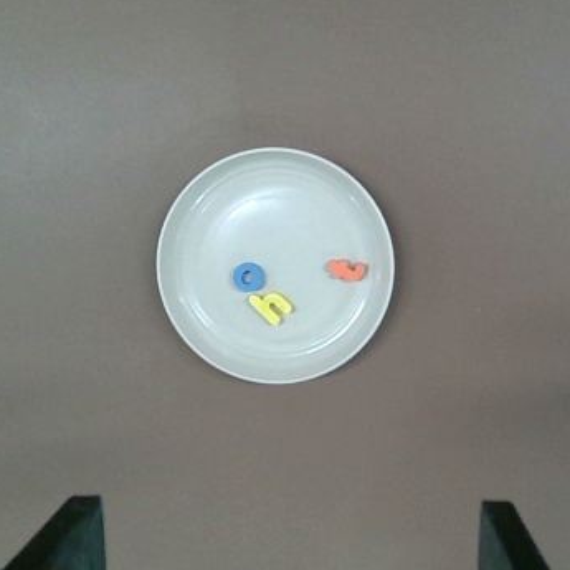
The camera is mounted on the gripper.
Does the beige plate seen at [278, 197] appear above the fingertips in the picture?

Yes.

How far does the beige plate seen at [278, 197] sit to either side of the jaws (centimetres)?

3.7 cm left, roughly.

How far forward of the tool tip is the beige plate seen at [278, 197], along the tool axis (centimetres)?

That'd be 39.2 cm.

